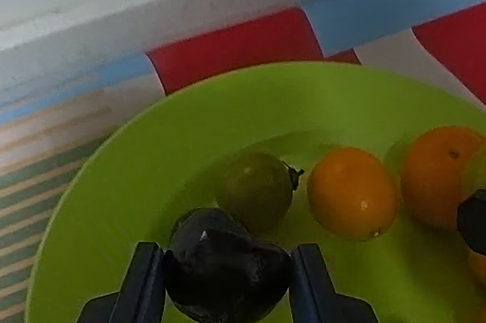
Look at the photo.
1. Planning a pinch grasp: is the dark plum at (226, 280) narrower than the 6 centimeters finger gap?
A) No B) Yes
B) Yes
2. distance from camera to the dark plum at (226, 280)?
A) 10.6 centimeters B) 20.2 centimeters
A) 10.6 centimeters
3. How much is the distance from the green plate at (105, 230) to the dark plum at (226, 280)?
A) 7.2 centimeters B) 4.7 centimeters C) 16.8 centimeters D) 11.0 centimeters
A) 7.2 centimeters
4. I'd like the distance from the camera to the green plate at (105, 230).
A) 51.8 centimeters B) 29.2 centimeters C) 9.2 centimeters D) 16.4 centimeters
D) 16.4 centimeters
